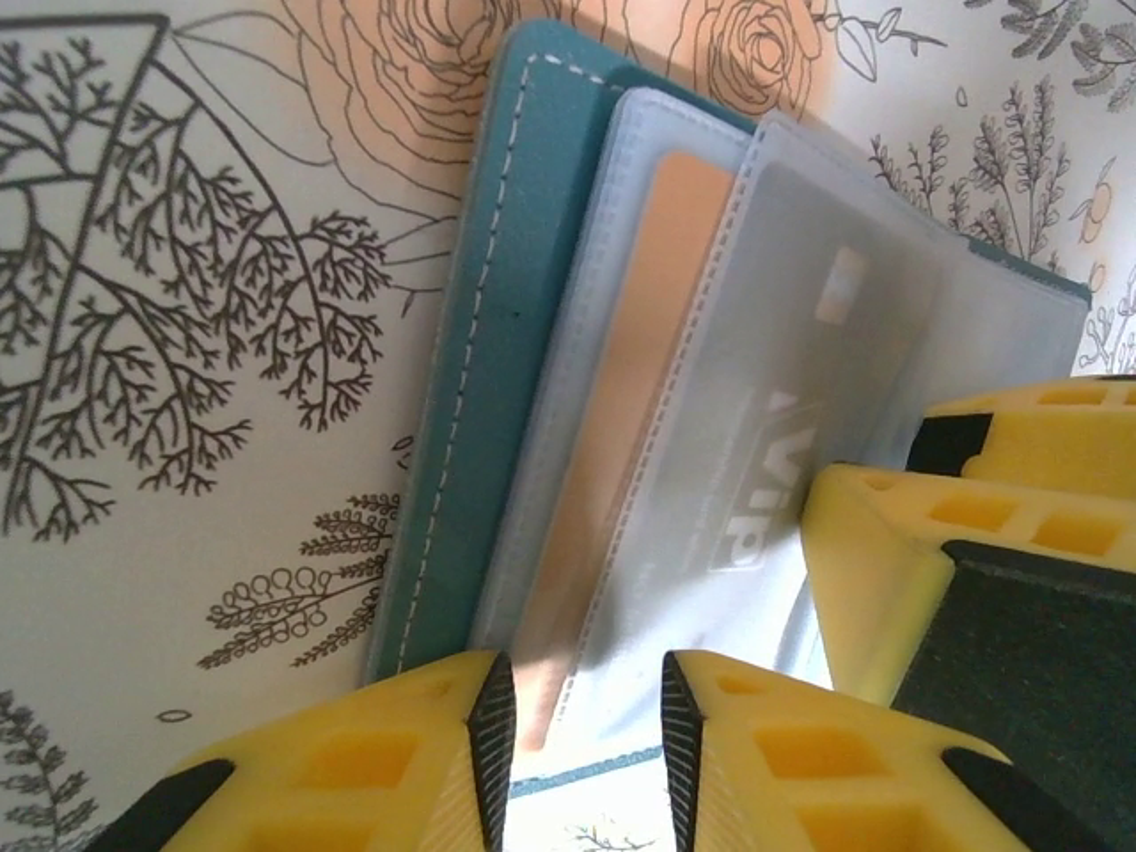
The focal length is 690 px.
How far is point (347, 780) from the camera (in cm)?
7.0
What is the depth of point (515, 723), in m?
0.098
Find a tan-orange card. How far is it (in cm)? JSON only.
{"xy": [687, 196], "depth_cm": 8.1}
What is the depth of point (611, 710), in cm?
10.8
